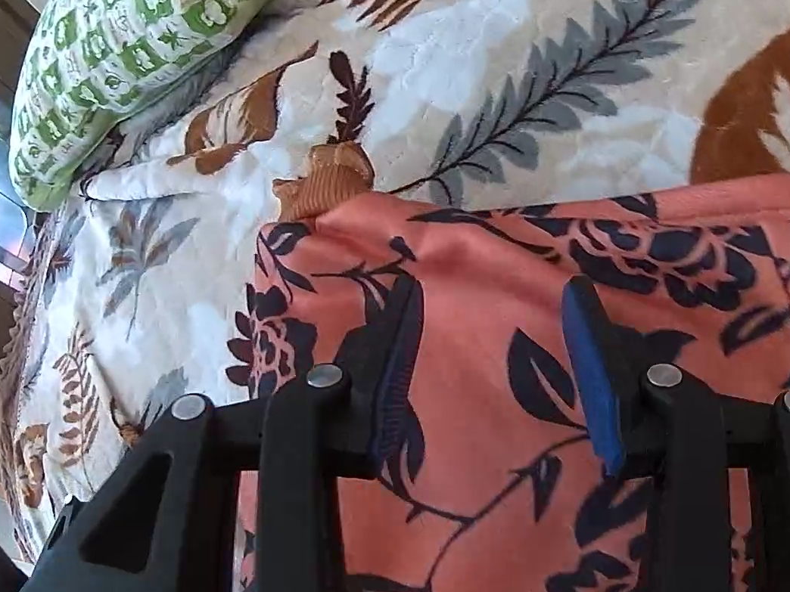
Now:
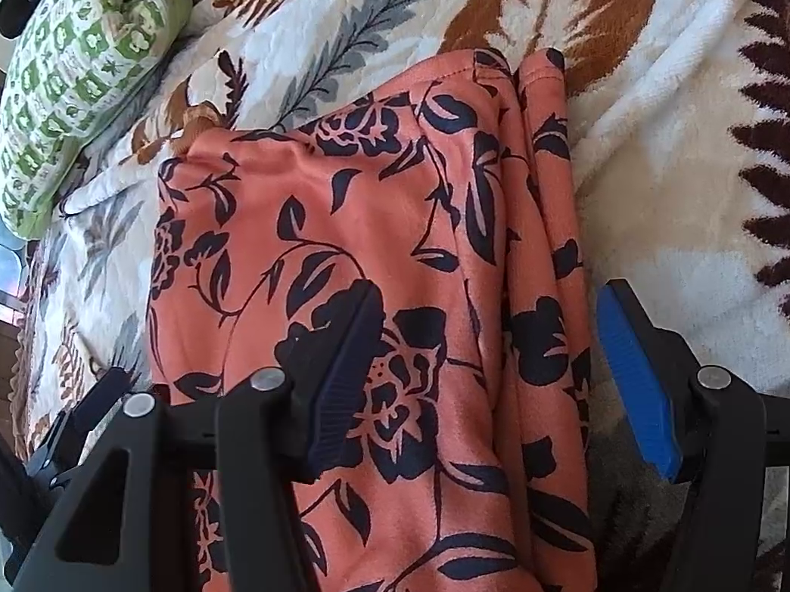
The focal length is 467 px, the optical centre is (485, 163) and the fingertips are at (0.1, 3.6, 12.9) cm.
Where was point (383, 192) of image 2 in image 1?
[728, 374]
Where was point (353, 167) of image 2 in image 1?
[670, 326]
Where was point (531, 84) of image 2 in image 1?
out of view
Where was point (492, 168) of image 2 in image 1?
out of view
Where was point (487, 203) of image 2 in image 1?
out of view
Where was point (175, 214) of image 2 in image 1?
[290, 306]
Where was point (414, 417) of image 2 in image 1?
out of view
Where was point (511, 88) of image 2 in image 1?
out of view
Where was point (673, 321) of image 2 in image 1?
out of view
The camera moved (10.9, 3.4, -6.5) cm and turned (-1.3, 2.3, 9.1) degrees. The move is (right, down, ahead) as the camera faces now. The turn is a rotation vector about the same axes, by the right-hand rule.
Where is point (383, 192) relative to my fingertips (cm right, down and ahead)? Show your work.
Match in image 1: (728, 374)
Lens distortion: too large to triangulate
Estimated depth ≈ 17.2 cm
Right of the camera = (x - centre x) × depth / focal length = (383 - 485) × 17.2 / 467 = -3.8 cm
Down from the camera = (y - centre y) × depth / focal length = (192 - 163) × 17.2 / 467 = 1.1 cm
From the fingertips = (right, down, depth) - fingertips = (-3.8, 1.1, 17.2) - (0.1, 3.6, 12.9) = (-3.9, -2.5, 4.3) cm
Would the fingertips close on that exact spot? no
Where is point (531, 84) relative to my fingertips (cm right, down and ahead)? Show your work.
Match in image 1: out of view, so can't triangulate
Estimated depth ≈ 19.2 cm
Right of the camera = (x - centre x) × depth / focal length = (531 - 485) × 19.2 / 467 = 1.9 cm
Down from the camera = (y - centre y) × depth / focal length = (84 - 163) × 19.2 / 467 = -3.2 cm
From the fingertips = (right, down, depth) - fingertips = (1.9, -3.2, 19.2) - (0.1, 3.6, 12.9) = (1.8, -6.8, 6.3) cm
Would the fingertips close on that exact spot? no
